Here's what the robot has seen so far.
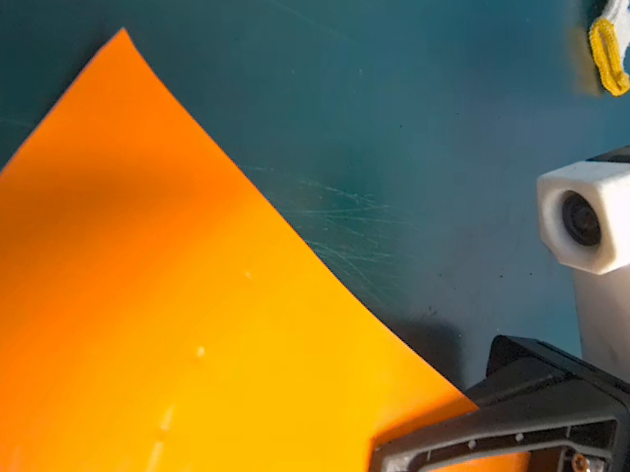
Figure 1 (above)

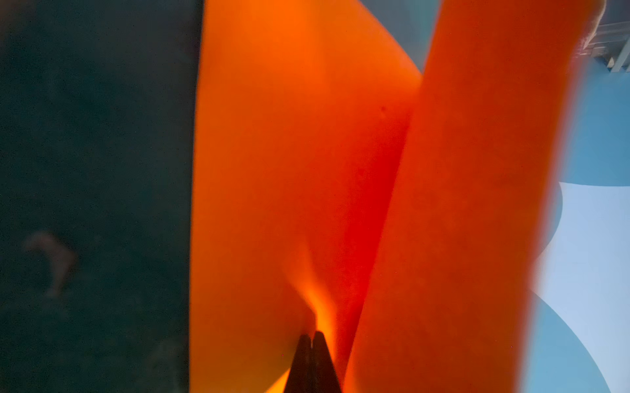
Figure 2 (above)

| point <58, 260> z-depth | 4 centimeters |
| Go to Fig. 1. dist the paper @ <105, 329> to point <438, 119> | 14 centimeters |
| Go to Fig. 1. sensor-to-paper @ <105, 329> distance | 11 centimeters |
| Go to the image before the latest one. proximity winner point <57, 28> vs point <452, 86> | Point <57, 28> |
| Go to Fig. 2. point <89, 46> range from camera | 3 centimeters |
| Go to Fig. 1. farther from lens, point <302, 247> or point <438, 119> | Point <438, 119> |
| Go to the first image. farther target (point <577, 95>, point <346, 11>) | Point <577, 95> |
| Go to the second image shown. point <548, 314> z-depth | 46 centimeters |
